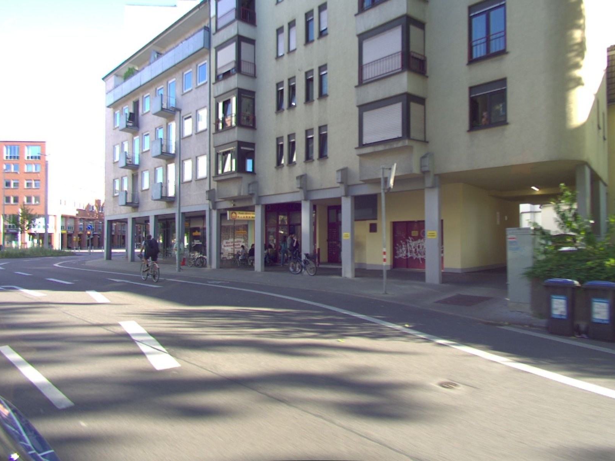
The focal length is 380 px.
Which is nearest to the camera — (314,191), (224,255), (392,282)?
(392,282)

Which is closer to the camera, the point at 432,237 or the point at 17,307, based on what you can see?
the point at 17,307

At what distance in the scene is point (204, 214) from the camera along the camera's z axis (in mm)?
25881

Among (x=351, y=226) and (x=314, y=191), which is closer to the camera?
(x=351, y=226)

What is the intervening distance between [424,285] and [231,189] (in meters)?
11.1

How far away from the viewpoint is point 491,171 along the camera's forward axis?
12.2 m

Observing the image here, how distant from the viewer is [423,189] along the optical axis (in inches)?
527

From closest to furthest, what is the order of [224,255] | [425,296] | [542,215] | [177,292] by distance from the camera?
[425,296], [177,292], [224,255], [542,215]

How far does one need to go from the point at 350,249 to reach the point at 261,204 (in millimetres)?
6026

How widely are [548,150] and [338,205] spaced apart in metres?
10.5

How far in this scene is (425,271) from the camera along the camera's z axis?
1619cm

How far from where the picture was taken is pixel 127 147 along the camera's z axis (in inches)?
1217

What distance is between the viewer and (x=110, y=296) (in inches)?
444

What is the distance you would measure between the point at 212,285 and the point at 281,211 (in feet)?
29.2

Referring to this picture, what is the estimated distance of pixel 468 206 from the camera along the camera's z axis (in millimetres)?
15307

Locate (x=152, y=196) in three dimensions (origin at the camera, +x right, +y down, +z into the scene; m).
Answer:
(-10.24, -2.21, 25.64)

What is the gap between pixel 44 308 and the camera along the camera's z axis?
28.8 feet

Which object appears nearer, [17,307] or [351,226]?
[17,307]

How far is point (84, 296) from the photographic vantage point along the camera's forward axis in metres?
11.1

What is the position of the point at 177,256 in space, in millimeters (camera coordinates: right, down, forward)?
(-7308, 1400, 21730)

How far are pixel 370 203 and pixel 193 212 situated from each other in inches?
428

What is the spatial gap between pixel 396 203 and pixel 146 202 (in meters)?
19.6

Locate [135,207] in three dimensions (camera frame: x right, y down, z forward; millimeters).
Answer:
(-12870, -1692, 29163)
